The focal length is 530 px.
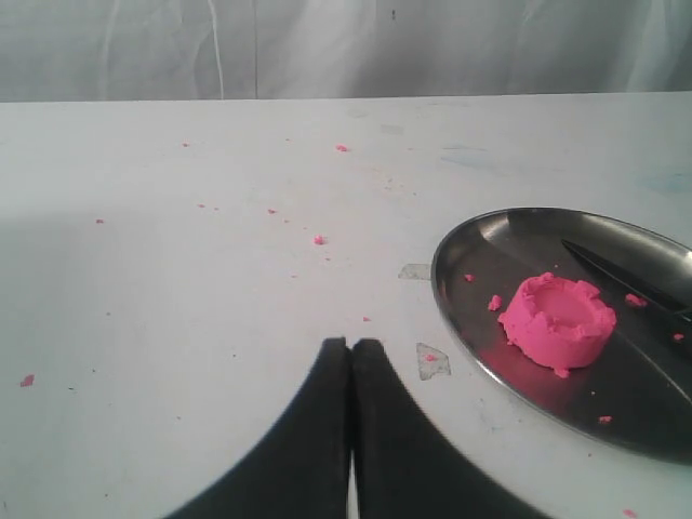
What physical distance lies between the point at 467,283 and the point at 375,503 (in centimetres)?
36.2

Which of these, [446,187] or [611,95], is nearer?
[446,187]

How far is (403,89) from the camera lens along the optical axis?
807mm

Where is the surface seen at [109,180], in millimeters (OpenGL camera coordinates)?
(-219, 52, -499)

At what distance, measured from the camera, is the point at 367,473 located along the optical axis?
0.070 m

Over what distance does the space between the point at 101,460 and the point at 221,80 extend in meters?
0.578

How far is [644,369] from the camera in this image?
0.357 metres

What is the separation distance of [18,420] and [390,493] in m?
0.289

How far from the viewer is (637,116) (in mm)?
796

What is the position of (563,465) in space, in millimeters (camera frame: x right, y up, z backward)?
(118, -124, -289)

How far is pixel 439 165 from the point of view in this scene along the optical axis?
593 mm

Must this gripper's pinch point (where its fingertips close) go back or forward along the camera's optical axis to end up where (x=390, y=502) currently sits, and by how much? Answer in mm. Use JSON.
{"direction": "back", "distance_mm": 58}

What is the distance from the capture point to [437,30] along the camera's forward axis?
76.9 cm

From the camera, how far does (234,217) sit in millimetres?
464

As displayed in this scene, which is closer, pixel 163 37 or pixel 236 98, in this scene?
pixel 163 37

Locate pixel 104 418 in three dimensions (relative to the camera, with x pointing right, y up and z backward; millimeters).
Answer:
(-128, -98, -286)

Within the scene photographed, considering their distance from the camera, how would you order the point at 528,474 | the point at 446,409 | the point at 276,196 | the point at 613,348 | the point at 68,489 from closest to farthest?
the point at 68,489
the point at 528,474
the point at 446,409
the point at 613,348
the point at 276,196

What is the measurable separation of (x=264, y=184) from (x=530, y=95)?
1.674 feet

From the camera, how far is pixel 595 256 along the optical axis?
1.510 feet

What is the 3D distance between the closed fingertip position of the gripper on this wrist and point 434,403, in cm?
21.3

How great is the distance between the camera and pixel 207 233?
439 mm

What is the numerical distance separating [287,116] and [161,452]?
18.87 inches

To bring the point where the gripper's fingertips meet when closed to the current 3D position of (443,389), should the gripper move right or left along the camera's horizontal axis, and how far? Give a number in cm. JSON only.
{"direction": "right", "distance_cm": 5.8}

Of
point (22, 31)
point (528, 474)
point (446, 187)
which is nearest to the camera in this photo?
point (528, 474)

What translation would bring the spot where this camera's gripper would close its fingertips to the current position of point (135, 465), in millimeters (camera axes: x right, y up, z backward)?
(-105, -82, -147)

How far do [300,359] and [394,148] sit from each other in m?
0.350
